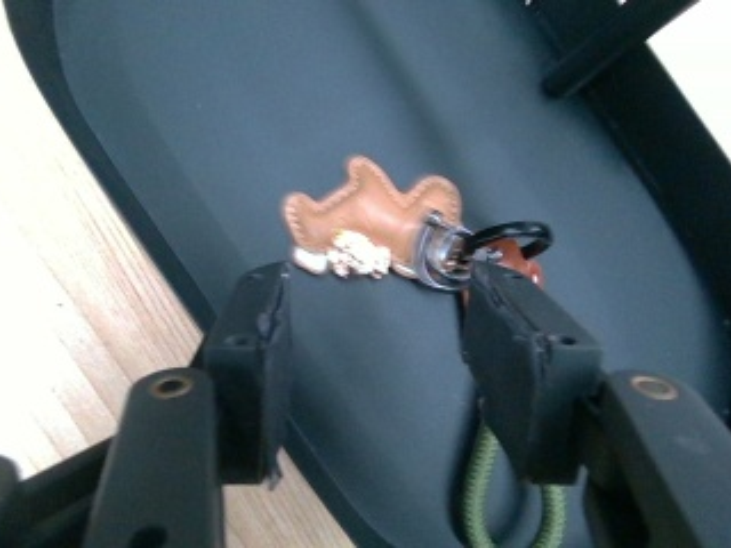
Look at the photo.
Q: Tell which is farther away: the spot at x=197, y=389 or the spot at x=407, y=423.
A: the spot at x=407, y=423
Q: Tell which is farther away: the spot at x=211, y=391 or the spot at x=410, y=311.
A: the spot at x=410, y=311
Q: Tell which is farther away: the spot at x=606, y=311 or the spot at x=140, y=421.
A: the spot at x=606, y=311
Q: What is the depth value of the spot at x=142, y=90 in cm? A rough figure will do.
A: 16 centimeters
